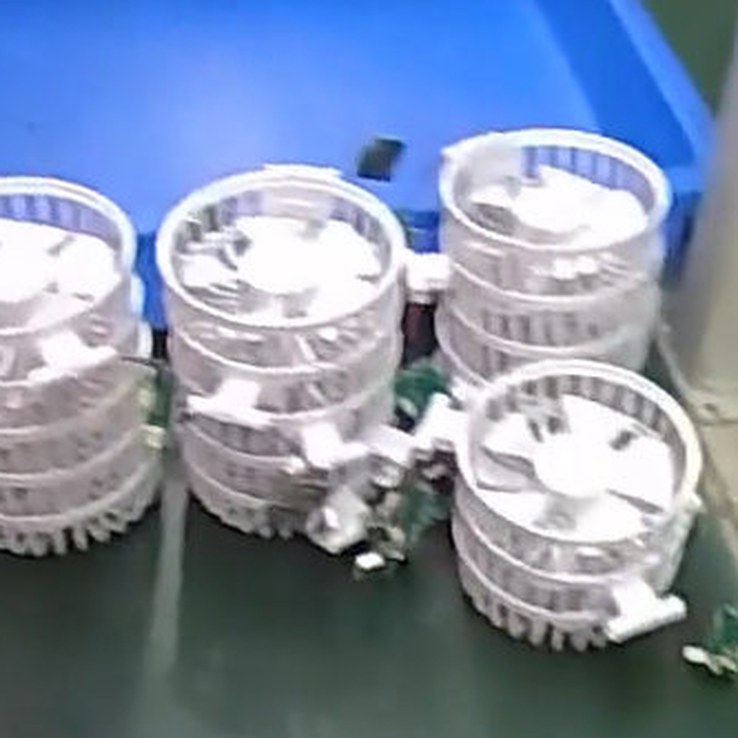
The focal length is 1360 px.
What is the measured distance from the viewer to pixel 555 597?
523 mm

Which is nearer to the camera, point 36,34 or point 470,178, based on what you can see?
point 470,178

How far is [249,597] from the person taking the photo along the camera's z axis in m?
0.56

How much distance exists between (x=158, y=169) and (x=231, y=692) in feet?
1.35

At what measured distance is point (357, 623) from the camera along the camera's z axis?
553 mm

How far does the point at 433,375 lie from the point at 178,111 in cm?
36.0

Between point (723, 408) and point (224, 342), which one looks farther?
point (723, 408)

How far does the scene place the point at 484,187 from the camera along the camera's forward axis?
22.88 inches

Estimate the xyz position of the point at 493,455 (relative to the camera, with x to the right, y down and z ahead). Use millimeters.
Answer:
(49, 34, 536)

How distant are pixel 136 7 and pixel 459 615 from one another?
46.0 cm

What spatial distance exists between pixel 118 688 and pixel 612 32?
465 mm

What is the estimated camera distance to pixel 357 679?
54.3cm

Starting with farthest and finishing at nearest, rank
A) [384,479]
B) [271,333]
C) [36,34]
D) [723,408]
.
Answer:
[36,34] > [723,408] > [384,479] > [271,333]

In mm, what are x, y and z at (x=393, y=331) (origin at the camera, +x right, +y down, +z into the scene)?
(10, -15, 534)

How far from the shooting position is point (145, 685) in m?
0.55

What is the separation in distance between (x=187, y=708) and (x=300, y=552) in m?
0.08

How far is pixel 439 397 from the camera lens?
1.782 ft

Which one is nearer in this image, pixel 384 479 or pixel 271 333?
pixel 271 333

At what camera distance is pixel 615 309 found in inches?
21.84

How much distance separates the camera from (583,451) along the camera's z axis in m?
0.53

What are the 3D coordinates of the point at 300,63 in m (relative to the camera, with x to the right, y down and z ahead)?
(-0.042, -0.187, 0.840)

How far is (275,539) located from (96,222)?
0.15 m

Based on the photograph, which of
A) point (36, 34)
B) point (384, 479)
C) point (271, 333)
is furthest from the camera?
point (36, 34)
